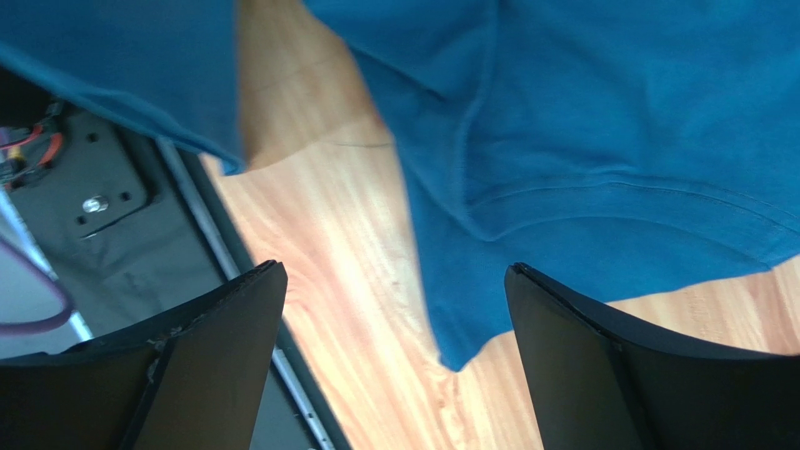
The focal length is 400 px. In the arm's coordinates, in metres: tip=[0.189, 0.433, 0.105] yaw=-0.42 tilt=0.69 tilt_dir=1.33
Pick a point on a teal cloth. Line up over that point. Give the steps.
Teal cloth: at (610, 140)
Going straight down, the gripper lands at: (415, 226)
Offset right in the picture ≈ 0.101 m
Offset up in the picture ≈ 0.047 m
Picture right, in the arm's axes = (cos(yaw), sin(yaw)) = (cos(-0.42), sin(-0.42)) = (0.913, -0.408)
Picture up, in the arm's axes = (-sin(yaw), cos(yaw)) = (0.408, 0.913)
Move = offset right · picture right + offset up · picture up = 0.101 · (0.913, -0.408) + 0.047 · (0.408, 0.913) = (0.111, 0.002) m
Goal = tip + move = (0.189, 0.433) + (0.111, 0.002) = (0.300, 0.435) m
Length of the move = √(0.111² + 0.002²) = 0.111 m
Lined up before the move (within 0.02 m)? 0.111 ≥ 0.02, so no
